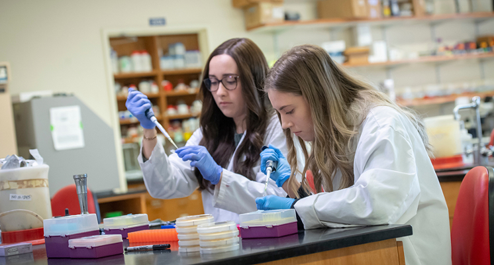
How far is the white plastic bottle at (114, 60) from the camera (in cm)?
501.6
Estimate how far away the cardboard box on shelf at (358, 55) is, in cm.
507.0
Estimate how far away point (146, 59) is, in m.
5.141
